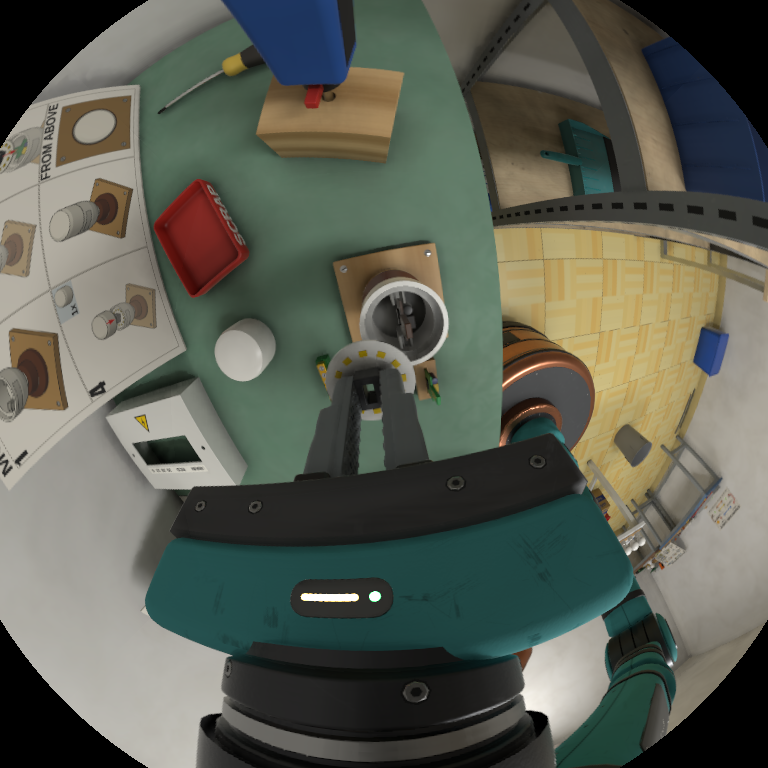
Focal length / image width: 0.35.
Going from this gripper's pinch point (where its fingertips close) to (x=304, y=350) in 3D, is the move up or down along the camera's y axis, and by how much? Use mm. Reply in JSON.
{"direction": "up", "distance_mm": 40}

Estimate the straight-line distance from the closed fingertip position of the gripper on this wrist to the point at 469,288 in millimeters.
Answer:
183

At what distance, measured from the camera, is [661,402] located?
1449mm

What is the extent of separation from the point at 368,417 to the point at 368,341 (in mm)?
49

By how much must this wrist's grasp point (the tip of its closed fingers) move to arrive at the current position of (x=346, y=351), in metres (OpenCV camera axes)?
(-0.013, -0.020, -0.007)

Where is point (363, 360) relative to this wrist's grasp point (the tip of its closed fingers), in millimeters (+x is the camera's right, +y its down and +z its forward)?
(-4, -15, -4)

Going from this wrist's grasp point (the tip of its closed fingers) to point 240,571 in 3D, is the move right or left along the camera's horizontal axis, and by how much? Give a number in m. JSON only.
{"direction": "left", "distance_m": 0.023}

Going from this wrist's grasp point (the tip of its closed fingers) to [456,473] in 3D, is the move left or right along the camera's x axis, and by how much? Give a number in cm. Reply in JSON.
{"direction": "right", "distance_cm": 2.4}

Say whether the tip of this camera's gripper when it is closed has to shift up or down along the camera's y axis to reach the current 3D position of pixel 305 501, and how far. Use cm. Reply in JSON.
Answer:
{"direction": "down", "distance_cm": 2.6}

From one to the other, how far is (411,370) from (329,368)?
0.046 meters

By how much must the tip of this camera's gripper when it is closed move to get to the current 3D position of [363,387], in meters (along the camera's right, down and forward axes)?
(-0.003, 0.000, -0.008)

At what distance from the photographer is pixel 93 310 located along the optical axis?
0.161m

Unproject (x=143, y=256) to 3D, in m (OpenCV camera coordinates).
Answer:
(-0.280, -0.148, 0.202)

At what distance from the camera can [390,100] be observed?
0.405 ft

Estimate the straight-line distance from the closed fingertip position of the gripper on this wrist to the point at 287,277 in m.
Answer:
0.176

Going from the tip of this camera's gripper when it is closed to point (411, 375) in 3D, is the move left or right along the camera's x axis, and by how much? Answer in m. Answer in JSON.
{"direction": "right", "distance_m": 0.023}

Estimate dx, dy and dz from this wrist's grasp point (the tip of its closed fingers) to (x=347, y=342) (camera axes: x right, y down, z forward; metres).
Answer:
(-0.032, -0.047, 0.138)

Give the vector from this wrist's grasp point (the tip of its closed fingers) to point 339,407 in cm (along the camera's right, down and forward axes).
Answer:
(-1.2, 0.8, -3.3)

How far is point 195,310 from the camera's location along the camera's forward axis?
0.259m

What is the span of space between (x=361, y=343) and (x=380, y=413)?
46mm
